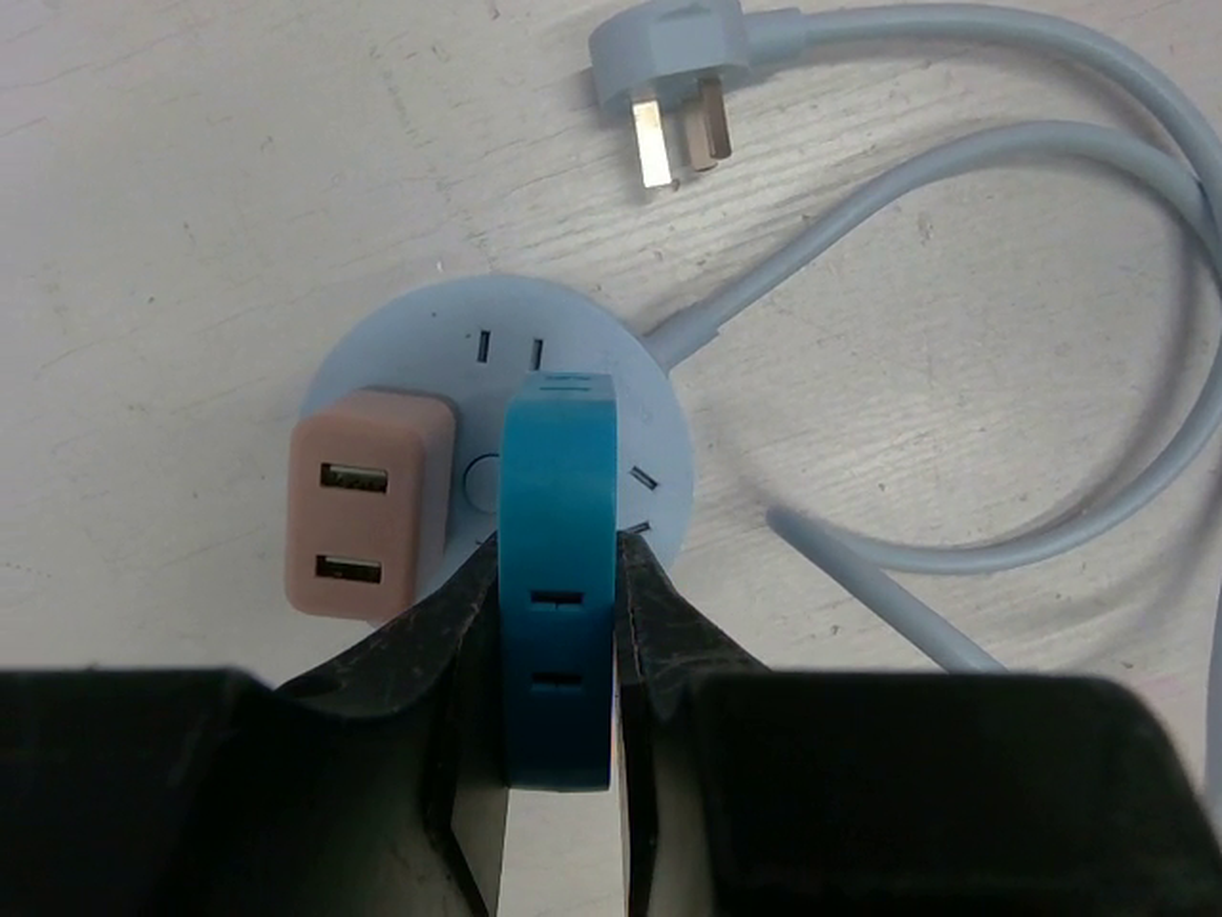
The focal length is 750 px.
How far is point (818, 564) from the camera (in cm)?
22.1
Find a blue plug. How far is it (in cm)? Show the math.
Location: (560, 574)
Opposite edges: (500, 580), (616, 581)
Size in the image = √((616 − 500)² + (581 − 580)²) = 116 px
Physical size ≈ 1.6 cm
Distance = focal length × physical size / size in the image = 750 × 1.6 / 116 = 10.3 cm
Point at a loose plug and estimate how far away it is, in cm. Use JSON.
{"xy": [669, 79], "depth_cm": 16.5}
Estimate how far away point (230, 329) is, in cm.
20.5
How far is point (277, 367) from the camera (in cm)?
20.7
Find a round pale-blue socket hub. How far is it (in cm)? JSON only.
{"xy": [571, 335], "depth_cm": 17.9}
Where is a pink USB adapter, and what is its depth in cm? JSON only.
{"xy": [369, 501], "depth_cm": 14.0}
